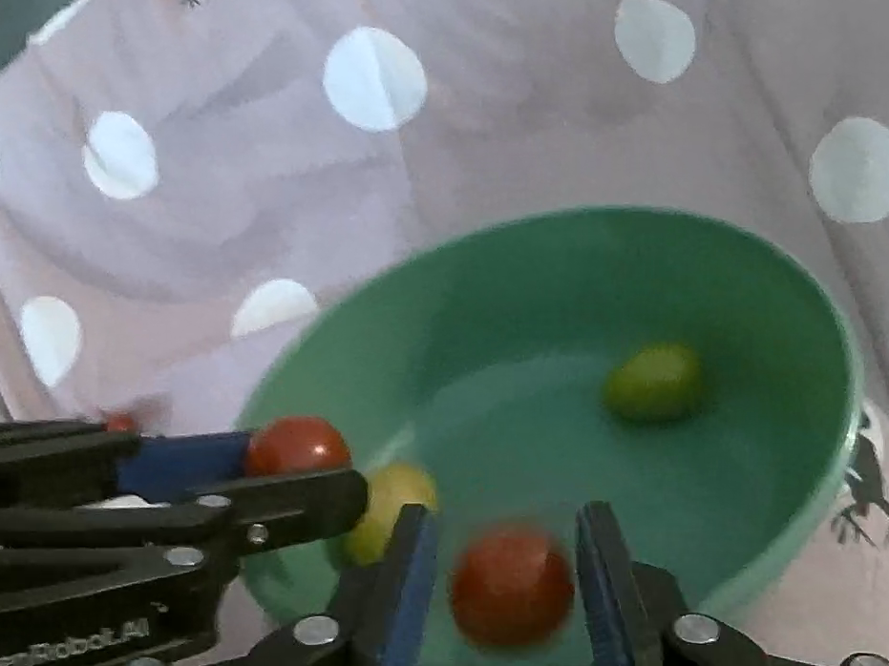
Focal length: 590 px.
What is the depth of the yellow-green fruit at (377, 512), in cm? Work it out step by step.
Real size ≈ 4.1 cm
Edge pixels: (344, 542), (424, 472)
Size in the image = √((424 - 344)² + (542 - 472)²) = 106 px
Distance = focal length · real size / size in the image = 590 · 4.1 / 106 = 22.8 cm
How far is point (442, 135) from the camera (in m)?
0.367
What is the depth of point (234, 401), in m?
0.336
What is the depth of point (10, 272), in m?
0.352
